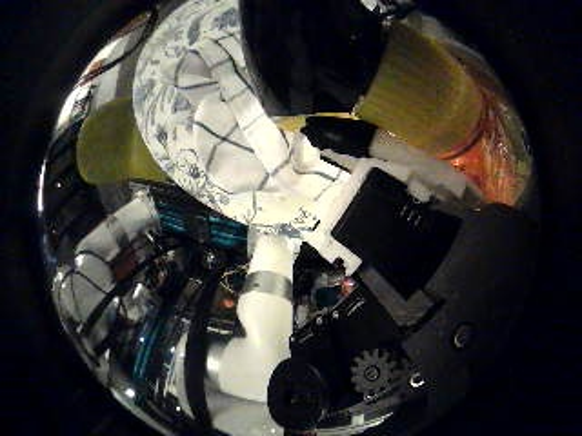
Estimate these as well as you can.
<question>If I'm looking through this camera, how far away is pixel column 259, row 304, in inches?</question>
<answer>Approximately 7.6 inches.</answer>
<question>What's the camera depth reading for pixel column 286, row 266, in inches?</question>
<answer>Approximately 11.2 inches.</answer>
<question>Find the depth of pixel column 250, row 282. Measure in inches.</question>
<answer>Approximately 9.3 inches.</answer>
<question>Compute the norm of the vector from pixel column 233, row 209 to pixel column 280, row 302. Measure in inches.</question>
<answer>Approximately 7.3 inches.</answer>
<question>which of pixel column 250, row 131 and pixel column 173, row 166 does the camera see from farther away</question>
<answer>Pixel column 173, row 166.</answer>
